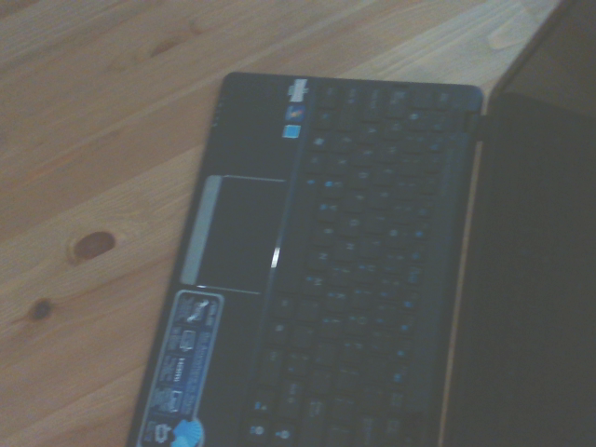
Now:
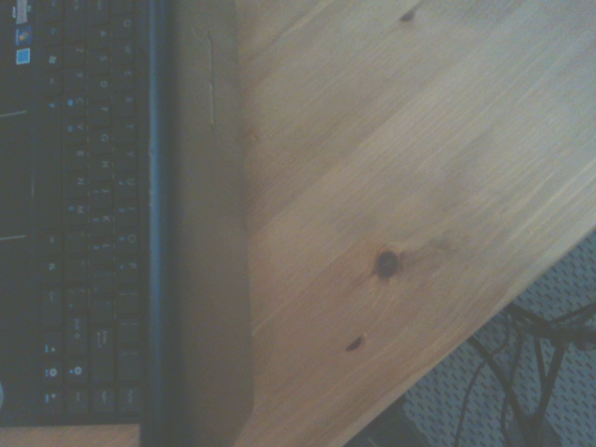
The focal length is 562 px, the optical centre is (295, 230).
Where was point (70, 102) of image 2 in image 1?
[327, 184]
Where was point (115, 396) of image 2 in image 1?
out of view
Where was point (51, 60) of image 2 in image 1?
[317, 142]
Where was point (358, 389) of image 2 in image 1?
out of view
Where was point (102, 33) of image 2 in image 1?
[371, 131]
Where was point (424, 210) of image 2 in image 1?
out of view
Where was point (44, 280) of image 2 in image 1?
[269, 338]
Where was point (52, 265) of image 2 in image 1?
[280, 326]
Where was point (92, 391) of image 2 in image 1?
out of view
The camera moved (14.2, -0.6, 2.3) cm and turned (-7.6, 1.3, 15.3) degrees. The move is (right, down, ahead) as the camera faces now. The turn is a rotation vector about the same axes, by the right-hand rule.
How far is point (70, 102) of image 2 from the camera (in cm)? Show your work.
Match in image 1: (327, 184)
Lens distortion: small
Without the rotation = (327, 184) rotated by (7.6, -1.3, -15.3) degrees = (291, 103)
Parallax in x = 291 - 70 = 221 px
Pixels from centre = 291 - 295 = -4 px
Depth = (focal length * move right - pixels from centre * move ahead) / parallax = (562 * 14.2 - (-4) * 2.3) / 221 = (7980.4 - (-9.2)) / 221 = 7989.6 / 221 = 36.2 cm
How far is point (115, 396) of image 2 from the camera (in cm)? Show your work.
Match in image 1: out of view, so can't triangulate
Depth by eye ≈ 33.0 cm
